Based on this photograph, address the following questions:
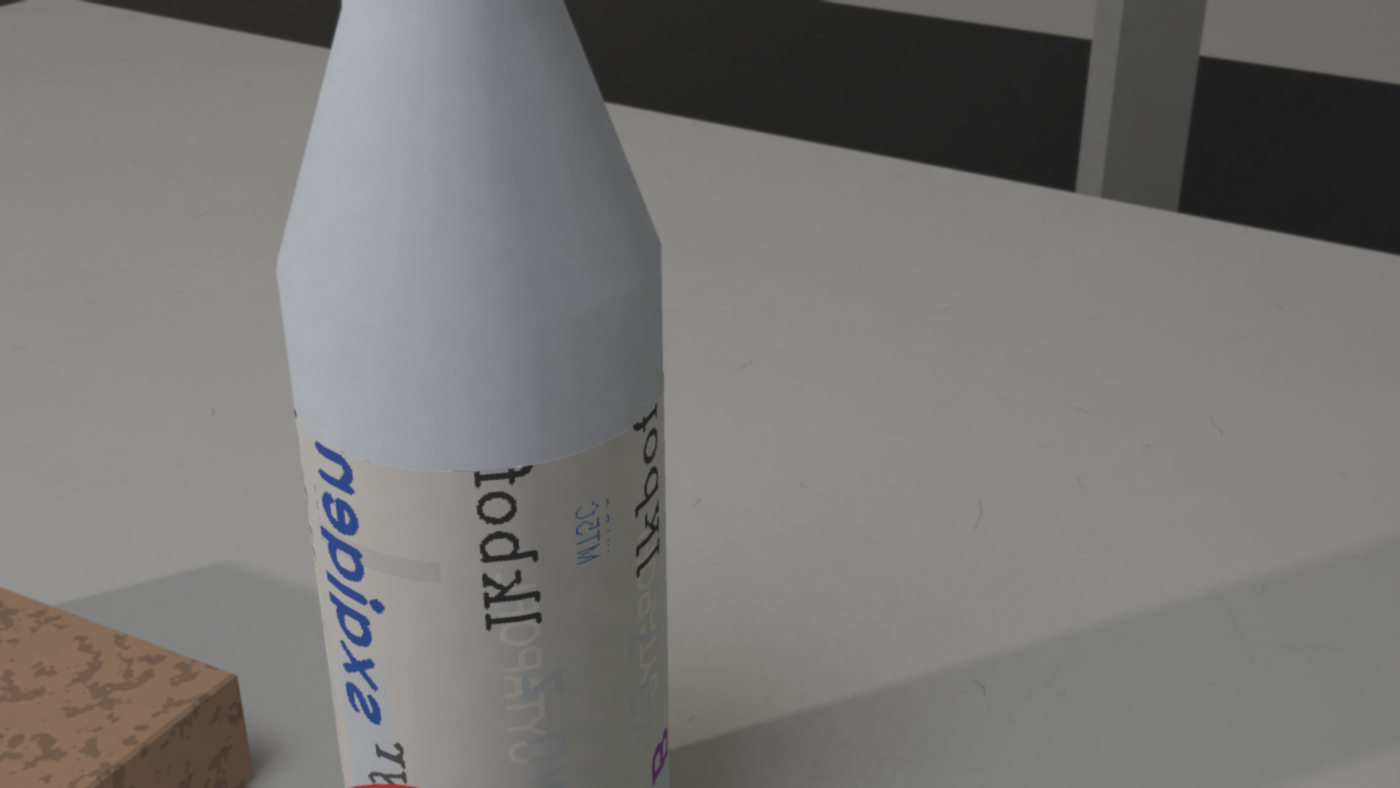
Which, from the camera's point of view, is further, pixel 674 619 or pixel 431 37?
pixel 674 619

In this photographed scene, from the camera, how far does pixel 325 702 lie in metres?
0.373

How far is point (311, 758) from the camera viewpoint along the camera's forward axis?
35.5cm

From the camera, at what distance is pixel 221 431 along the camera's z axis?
0.490 m

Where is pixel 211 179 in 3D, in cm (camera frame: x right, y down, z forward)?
(-21.0, -9.2, 69.2)

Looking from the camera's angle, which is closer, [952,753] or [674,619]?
[952,753]

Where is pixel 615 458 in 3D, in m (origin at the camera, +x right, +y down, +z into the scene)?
(-0.013, 0.010, 0.249)

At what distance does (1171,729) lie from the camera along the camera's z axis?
36.3cm

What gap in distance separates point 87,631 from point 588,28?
4.202 metres

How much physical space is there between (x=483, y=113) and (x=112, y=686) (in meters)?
0.172

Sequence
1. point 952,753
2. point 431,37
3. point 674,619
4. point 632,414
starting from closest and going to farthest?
point 431,37
point 632,414
point 952,753
point 674,619

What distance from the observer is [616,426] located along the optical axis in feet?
0.809

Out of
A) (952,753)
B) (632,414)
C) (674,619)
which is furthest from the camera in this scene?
(674,619)

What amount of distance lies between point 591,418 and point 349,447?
0.037 meters

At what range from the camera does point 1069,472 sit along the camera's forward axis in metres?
0.466

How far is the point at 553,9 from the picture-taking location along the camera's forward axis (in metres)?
0.231

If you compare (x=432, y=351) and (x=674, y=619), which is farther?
(x=674, y=619)

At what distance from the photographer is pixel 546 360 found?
0.233 metres

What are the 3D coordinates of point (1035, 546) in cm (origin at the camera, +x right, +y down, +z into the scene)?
(9.0, 4.1, 43.1)

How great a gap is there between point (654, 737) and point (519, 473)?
69 mm

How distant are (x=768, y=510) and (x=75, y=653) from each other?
187 millimetres

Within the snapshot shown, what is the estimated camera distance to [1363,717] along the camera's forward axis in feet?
1.204

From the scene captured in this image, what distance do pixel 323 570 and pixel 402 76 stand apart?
8.5 centimetres
